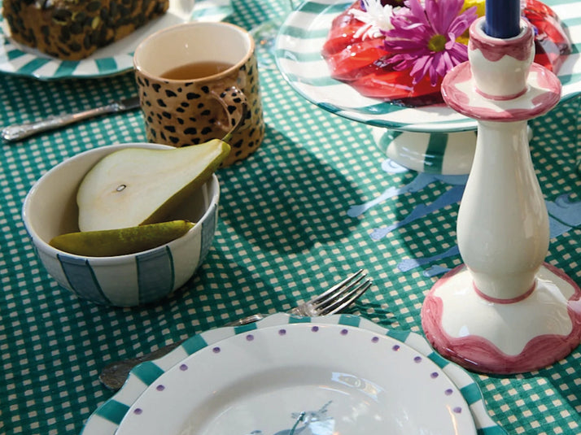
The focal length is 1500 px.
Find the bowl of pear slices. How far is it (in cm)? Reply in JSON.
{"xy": [126, 219], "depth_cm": 97.4}
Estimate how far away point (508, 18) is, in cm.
82.8
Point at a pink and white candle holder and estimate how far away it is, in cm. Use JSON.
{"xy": [504, 223], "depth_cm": 89.2}
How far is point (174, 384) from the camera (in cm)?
88.5
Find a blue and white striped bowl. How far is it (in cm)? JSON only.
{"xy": [115, 270], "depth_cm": 94.0}
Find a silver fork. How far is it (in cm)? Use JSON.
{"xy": [306, 307], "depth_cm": 95.9}
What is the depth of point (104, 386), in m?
0.934
